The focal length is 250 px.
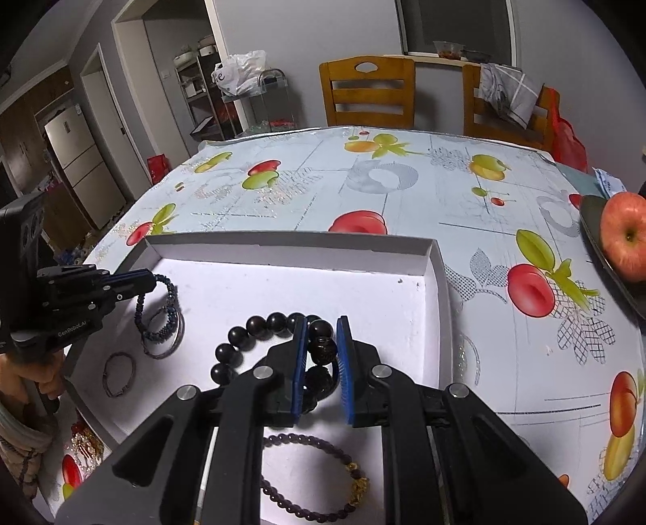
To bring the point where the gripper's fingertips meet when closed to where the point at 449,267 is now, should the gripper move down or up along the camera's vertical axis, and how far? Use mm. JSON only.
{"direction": "up", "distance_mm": 34}

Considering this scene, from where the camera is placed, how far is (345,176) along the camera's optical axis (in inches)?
11.85

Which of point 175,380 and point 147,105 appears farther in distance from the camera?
point 147,105

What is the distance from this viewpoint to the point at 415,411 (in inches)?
2.35

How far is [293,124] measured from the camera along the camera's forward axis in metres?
1.10

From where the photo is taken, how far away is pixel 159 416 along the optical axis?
52mm

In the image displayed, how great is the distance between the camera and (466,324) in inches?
5.76

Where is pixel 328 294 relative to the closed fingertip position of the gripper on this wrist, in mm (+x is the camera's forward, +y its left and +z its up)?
(51, -5, 15)

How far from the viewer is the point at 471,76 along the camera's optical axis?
59.5 centimetres

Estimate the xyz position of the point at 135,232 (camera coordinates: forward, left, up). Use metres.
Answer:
(0.327, 0.307, 0.055)

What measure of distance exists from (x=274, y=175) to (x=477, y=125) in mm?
890

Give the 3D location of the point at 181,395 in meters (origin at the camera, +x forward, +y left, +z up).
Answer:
(0.062, 0.044, -0.042)

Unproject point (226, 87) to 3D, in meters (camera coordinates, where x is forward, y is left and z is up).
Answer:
(0.873, 0.431, 0.818)

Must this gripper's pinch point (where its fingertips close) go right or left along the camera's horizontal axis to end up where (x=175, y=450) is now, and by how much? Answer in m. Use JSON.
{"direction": "left", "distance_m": 0.038}

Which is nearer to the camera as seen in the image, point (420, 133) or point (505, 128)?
point (420, 133)

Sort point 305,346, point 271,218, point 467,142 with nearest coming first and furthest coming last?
point 305,346 < point 271,218 < point 467,142

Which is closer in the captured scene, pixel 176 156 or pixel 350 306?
pixel 350 306

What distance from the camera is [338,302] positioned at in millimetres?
174

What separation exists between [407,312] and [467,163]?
26.4 centimetres

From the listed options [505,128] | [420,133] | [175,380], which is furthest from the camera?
[505,128]

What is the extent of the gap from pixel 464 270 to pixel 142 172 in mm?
3655

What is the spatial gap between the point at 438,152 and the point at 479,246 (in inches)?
8.11

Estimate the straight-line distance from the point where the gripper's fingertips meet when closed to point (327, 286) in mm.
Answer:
60

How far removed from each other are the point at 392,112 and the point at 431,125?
0.21 m

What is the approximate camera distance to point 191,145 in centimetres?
211.1

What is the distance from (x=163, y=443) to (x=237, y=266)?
180 mm

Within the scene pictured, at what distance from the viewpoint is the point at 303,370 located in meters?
0.09
